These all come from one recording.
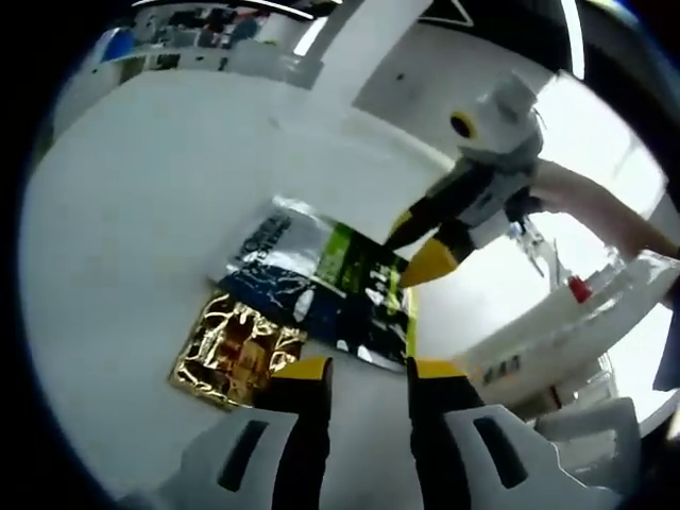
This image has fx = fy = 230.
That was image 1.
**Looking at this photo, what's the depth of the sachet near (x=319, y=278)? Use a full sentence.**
From the lens, the sachet near (x=319, y=278) is about 159 millimeters away.

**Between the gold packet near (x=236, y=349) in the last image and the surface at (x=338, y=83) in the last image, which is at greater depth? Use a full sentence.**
Of the gold packet near (x=236, y=349) in the last image and the surface at (x=338, y=83) in the last image, the one farther from the camera is the surface at (x=338, y=83) in the last image.

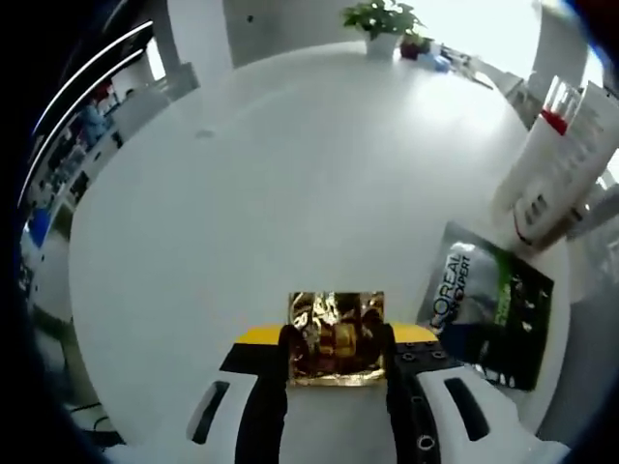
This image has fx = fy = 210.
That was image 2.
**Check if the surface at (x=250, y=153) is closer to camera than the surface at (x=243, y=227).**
No.

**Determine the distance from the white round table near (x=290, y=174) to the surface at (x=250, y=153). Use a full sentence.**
The distance from the white round table near (x=290, y=174) to the surface at (x=250, y=153) is 75 millimeters.

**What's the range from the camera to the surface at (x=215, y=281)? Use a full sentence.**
The range from the camera to the surface at (x=215, y=281) is 143 millimeters.

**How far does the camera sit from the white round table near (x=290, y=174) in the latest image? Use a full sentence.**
Looking through the camera, the white round table near (x=290, y=174) in the latest image is about 198 millimeters away.

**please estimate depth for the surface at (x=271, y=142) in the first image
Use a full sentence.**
Relative to the camera, the surface at (x=271, y=142) in the first image sits at a depth of 261 millimeters.

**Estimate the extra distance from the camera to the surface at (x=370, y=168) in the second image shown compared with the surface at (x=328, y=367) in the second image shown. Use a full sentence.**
Subtracting the depth of the surface at (x=328, y=367) in the second image shown from that of the surface at (x=370, y=168) in the second image shown gives 88 millimeters.

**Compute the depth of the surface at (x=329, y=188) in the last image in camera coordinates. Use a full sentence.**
The depth of the surface at (x=329, y=188) in the last image is 185 millimeters.

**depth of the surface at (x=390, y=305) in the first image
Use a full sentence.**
The surface at (x=390, y=305) in the first image lies at roughly 179 millimeters from the camera.

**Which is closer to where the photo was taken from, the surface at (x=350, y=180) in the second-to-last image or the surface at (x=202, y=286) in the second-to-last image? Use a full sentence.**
Between the surface at (x=350, y=180) in the second-to-last image and the surface at (x=202, y=286) in the second-to-last image, the one more in the foreground is the surface at (x=202, y=286) in the second-to-last image.

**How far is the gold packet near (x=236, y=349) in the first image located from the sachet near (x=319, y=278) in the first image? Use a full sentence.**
Measured point to point, the gold packet near (x=236, y=349) in the first image and the sachet near (x=319, y=278) in the first image are 77 millimeters apart.

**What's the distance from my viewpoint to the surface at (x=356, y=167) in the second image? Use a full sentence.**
By my estimate, the surface at (x=356, y=167) in the second image is 198 millimeters from the camera.

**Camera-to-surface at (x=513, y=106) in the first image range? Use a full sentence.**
The range from the camera to the surface at (x=513, y=106) in the first image is 101 millimeters.

